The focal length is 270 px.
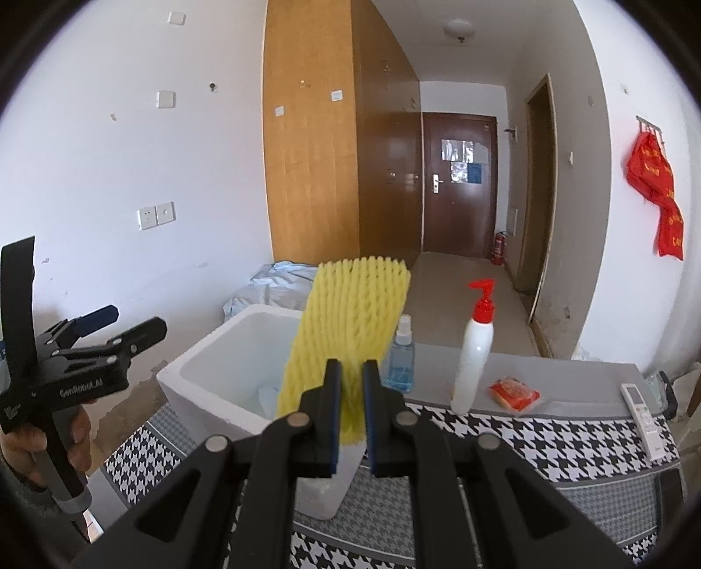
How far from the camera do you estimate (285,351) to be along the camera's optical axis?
330 mm

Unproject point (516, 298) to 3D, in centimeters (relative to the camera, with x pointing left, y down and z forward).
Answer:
(-164.4, 0.9, 231.1)

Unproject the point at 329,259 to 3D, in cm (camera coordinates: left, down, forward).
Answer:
(12.1, -22.0, 152.6)

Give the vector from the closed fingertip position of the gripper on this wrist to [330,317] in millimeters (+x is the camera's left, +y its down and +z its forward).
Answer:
(13, -26, 19)

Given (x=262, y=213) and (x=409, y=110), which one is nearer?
(x=262, y=213)

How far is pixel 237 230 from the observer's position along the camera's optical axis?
1329 mm

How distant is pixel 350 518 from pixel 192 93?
1524 mm

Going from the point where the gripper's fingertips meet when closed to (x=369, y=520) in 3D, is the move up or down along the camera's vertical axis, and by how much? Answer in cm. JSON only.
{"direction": "down", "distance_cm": 20.6}

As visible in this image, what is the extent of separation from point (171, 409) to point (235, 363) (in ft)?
0.702

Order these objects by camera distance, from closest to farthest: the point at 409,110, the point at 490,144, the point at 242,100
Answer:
the point at 242,100
the point at 409,110
the point at 490,144

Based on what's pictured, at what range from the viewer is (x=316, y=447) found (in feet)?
0.219

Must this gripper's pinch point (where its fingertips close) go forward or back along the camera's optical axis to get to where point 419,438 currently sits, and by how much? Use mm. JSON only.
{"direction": "back", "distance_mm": 65}

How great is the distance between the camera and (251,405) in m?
0.318

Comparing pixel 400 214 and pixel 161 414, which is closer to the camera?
pixel 161 414

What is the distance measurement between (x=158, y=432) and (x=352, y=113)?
1437mm

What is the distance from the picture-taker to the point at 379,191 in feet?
5.333

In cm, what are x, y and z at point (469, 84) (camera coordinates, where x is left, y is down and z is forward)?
(-160.2, -289.4, 251.2)

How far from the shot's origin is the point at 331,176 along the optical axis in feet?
4.290

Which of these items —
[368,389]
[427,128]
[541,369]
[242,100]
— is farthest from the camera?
[427,128]

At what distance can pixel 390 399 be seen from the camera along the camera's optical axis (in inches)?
3.52

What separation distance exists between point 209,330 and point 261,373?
109.5cm

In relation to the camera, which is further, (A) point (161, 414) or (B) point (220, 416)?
(A) point (161, 414)

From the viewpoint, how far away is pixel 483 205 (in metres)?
3.186

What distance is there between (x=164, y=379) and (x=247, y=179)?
1.395m

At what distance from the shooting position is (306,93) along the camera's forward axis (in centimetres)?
113.5

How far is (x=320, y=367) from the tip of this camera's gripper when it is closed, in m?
0.017

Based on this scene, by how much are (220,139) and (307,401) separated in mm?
1432
